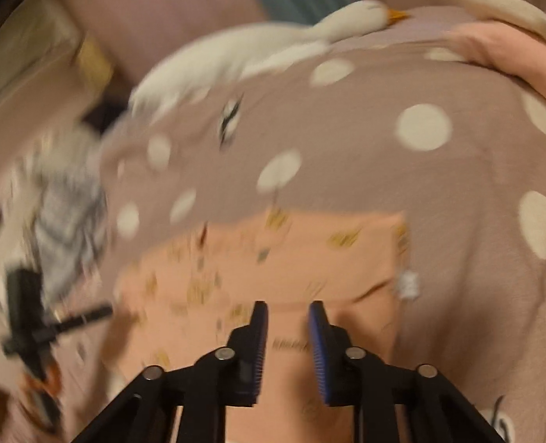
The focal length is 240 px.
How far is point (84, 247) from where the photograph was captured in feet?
1.748

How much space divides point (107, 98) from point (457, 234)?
5.777ft

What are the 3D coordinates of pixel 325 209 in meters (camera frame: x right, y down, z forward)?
(0.056, -0.013, 0.256)

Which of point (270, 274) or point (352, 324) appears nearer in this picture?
point (352, 324)

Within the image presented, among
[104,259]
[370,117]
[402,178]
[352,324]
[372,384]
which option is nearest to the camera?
[372,384]

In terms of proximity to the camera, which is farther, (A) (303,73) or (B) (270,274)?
(A) (303,73)

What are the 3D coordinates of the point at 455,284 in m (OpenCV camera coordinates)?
(0.135, 0.043, 0.136)

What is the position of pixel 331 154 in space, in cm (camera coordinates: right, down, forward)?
(7.6, -9.0, 30.5)

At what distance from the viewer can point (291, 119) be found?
14.10 inches

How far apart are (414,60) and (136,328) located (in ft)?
1.933

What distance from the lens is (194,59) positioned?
502 mm

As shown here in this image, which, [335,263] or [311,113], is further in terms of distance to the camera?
[311,113]

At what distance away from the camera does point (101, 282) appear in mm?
447

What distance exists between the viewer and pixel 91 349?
12.30 inches

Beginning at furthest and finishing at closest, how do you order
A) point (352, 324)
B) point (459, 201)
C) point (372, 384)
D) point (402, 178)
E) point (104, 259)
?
point (104, 259) > point (402, 178) > point (459, 201) > point (352, 324) > point (372, 384)

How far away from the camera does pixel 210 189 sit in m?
0.415

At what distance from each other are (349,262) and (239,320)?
0.109 m

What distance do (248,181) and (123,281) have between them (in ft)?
0.968

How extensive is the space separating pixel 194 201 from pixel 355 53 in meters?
0.403

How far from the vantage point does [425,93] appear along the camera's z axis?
24.4 centimetres

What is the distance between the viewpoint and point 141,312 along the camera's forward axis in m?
0.293

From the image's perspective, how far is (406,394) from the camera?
5.4cm

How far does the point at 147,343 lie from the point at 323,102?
0.416 meters
